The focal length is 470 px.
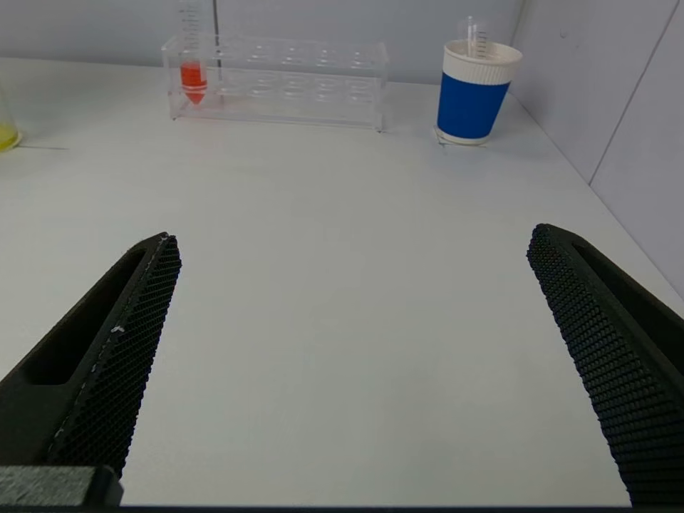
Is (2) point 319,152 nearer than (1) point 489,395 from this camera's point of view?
No

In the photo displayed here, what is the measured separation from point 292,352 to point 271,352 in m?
0.012

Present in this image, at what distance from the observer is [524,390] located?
0.864 feet

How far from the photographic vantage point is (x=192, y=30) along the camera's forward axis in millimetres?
623

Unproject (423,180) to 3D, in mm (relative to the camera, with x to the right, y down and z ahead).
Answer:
(76, -71, 442)

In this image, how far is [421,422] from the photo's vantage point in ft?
0.790

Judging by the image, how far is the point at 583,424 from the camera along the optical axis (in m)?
0.249

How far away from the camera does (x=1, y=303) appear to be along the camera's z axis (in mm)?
276

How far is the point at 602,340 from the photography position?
0.309ft

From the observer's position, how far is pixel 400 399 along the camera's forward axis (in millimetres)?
251

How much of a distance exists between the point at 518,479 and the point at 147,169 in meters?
0.376

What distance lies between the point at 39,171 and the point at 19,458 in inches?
16.58

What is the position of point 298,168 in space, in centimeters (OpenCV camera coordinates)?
(-4.2, -8.3, 44.0)

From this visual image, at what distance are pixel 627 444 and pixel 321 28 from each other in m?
0.651

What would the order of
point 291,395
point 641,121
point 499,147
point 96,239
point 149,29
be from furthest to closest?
point 149,29 → point 499,147 → point 641,121 → point 96,239 → point 291,395

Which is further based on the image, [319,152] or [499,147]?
[499,147]

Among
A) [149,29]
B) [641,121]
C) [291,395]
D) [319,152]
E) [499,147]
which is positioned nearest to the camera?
[291,395]

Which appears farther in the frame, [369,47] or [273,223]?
[369,47]

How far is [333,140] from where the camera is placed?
0.497m

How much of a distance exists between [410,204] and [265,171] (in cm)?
13.7

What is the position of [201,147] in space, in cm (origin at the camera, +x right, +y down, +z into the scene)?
(-14.1, -10.9, 45.9)

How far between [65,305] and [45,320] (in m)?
0.015

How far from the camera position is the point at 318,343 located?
276 millimetres
